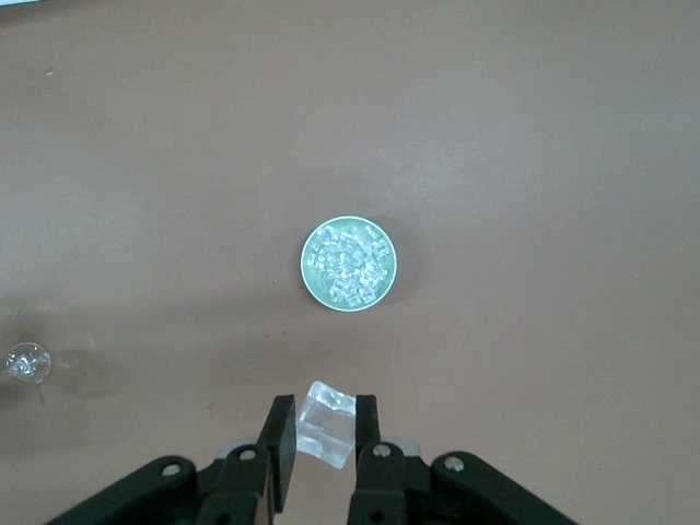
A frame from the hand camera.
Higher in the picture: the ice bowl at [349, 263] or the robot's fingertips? the ice bowl at [349, 263]
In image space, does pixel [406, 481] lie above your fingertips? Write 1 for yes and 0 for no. 0
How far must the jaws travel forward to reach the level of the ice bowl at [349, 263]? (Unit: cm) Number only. 44.9
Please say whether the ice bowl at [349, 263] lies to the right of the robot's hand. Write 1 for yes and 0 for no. 1
